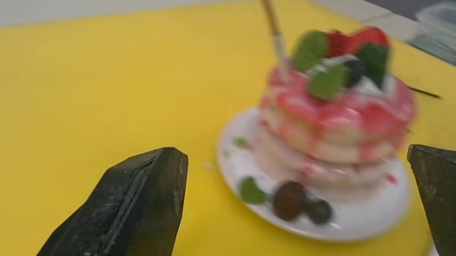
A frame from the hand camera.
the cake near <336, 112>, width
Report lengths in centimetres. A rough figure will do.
roughly 7 cm
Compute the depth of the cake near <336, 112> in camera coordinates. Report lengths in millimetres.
Roughly 158 mm.
